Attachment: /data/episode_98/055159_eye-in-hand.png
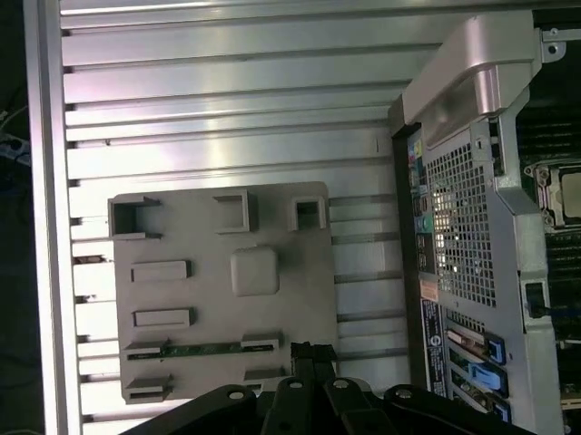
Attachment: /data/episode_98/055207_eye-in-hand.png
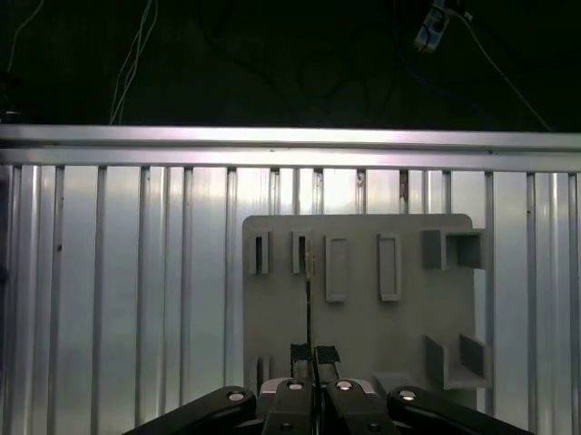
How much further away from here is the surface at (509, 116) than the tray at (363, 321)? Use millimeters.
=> About 862 millimeters.
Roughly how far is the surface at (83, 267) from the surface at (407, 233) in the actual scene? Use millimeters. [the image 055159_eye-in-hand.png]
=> Close to 326 millimeters.
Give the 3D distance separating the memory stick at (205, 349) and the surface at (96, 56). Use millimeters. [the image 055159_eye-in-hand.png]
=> Roughly 322 millimeters in a straight line.
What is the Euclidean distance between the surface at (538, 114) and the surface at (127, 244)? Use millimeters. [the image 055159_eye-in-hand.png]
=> Around 432 millimeters.
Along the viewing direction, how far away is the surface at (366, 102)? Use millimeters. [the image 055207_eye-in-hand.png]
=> Maybe 1174 millimeters.
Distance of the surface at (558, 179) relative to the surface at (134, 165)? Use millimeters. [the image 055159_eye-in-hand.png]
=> They're about 426 millimeters apart.
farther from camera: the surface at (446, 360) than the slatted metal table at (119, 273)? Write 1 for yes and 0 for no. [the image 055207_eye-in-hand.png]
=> 0
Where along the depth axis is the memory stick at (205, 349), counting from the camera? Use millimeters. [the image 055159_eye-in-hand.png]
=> That's 351 millimeters.
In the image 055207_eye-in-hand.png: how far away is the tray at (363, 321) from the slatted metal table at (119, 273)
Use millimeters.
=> Straight line: 225 millimeters.
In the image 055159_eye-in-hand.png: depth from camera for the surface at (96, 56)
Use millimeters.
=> Maybe 372 millimeters.
